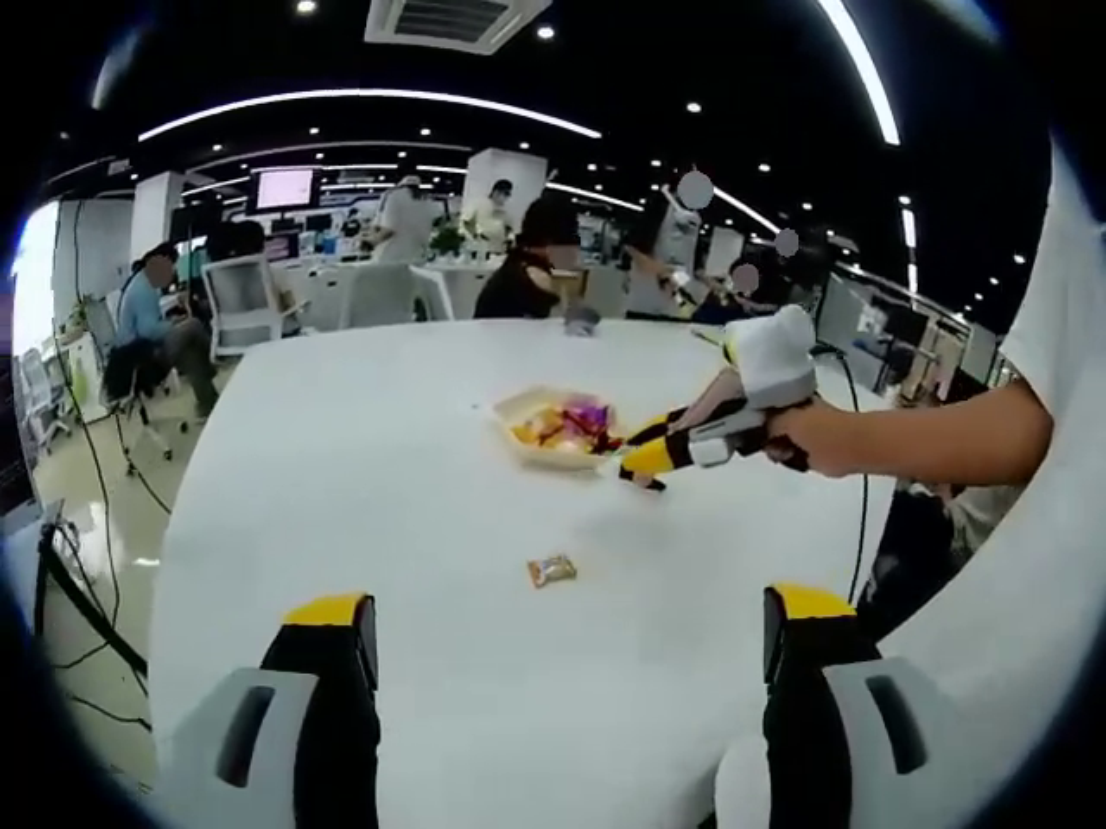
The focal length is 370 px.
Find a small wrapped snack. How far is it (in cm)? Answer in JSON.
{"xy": [552, 569], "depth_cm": 32.2}
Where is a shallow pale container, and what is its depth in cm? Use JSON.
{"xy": [524, 415], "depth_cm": 57.9}
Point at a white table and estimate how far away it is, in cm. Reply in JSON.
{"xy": [346, 503], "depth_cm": 35.2}
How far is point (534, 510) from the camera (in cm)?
40.0
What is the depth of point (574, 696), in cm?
21.6
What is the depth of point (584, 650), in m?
0.255
